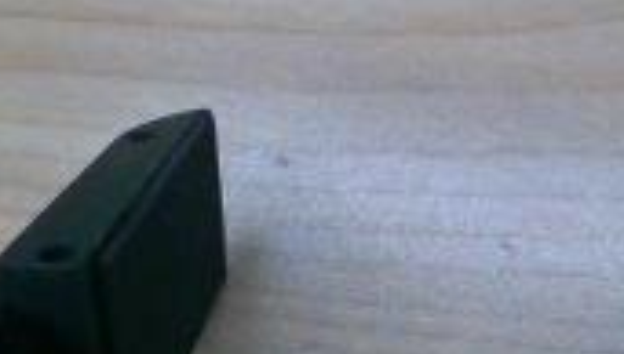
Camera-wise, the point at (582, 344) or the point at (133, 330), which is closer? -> point at (133, 330)
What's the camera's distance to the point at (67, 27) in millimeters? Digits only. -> 126
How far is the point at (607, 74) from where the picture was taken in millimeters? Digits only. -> 112
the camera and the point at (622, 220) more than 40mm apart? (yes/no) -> Yes.
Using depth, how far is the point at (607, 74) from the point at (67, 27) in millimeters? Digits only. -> 82
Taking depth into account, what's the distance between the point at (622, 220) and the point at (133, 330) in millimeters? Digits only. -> 65
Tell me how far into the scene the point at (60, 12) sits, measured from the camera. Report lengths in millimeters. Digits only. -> 128
